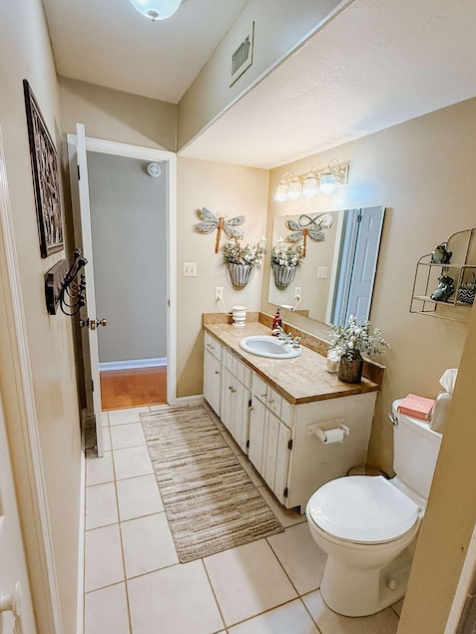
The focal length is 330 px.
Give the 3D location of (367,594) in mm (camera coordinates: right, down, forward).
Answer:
(552, 1181, 1336)

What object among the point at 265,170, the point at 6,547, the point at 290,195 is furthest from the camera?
the point at 265,170

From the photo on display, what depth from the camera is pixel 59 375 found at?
135cm

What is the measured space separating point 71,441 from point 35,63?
1537mm

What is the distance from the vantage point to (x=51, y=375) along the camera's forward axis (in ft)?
3.73

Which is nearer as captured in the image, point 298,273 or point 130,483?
point 130,483

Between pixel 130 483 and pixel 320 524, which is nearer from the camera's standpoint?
pixel 320 524

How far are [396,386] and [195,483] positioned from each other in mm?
1360

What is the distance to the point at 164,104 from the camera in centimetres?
254

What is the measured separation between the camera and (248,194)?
114 inches

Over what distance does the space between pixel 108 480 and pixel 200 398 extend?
116 cm

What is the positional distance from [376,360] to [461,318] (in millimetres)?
524

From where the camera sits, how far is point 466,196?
1.40 metres

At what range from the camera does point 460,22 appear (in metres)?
0.97

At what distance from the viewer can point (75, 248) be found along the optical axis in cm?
250

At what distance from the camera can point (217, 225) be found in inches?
111

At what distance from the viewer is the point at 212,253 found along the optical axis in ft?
9.41

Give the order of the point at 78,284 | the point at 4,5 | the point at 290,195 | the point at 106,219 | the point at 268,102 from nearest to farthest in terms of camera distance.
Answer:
the point at 4,5
the point at 268,102
the point at 78,284
the point at 290,195
the point at 106,219

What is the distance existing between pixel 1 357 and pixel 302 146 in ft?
7.04

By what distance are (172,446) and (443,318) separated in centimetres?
198

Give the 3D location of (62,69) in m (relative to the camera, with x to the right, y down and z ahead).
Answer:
(-1.06, -1.49, 2.14)

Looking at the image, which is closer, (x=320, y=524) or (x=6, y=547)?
(x=6, y=547)

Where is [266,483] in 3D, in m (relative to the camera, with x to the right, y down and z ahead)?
(0.19, 1.05, 2.03)
